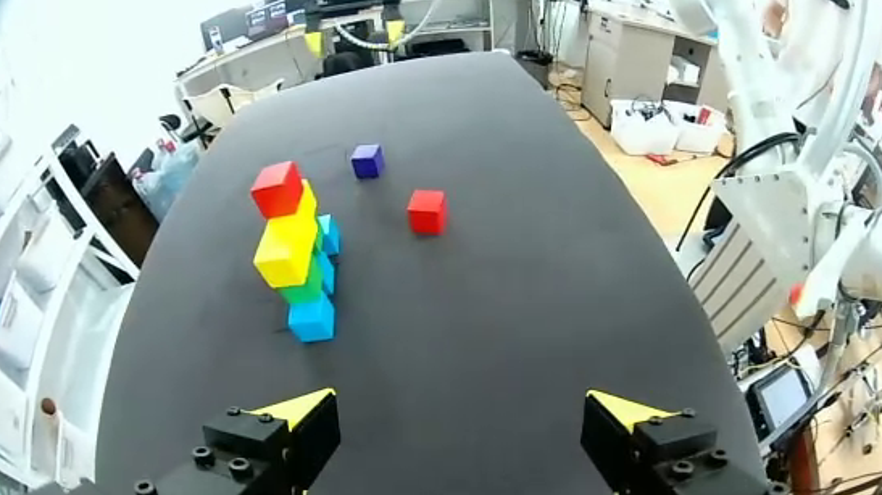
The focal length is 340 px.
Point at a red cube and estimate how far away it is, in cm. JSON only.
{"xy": [428, 208], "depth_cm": 31.9}
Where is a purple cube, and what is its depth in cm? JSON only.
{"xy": [366, 158], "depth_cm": 38.0}
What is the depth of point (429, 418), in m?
0.230
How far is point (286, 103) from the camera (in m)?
0.606
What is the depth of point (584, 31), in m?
1.763
